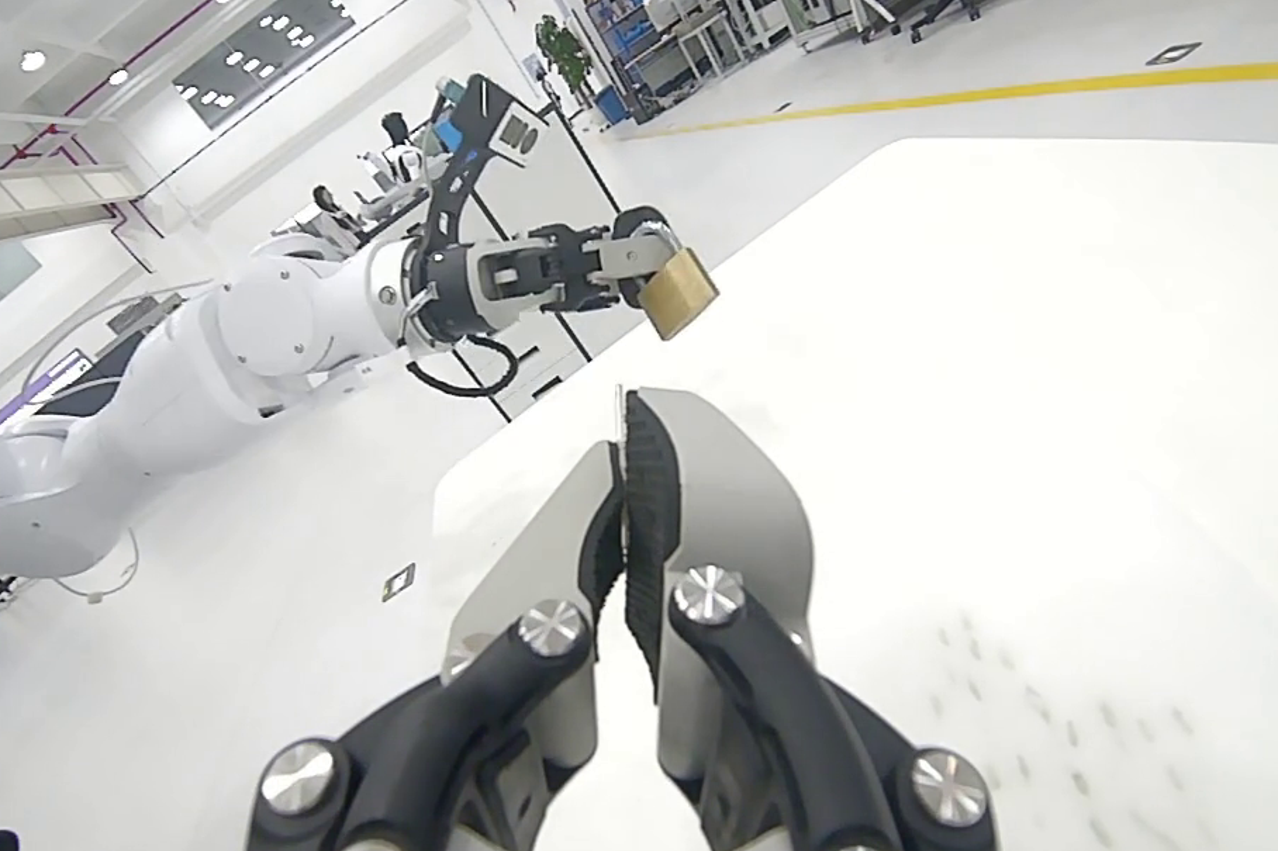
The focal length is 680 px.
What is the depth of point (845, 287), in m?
0.504
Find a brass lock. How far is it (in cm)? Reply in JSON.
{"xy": [677, 291], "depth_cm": 37.9}
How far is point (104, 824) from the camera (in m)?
2.146
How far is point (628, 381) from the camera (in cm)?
60.8
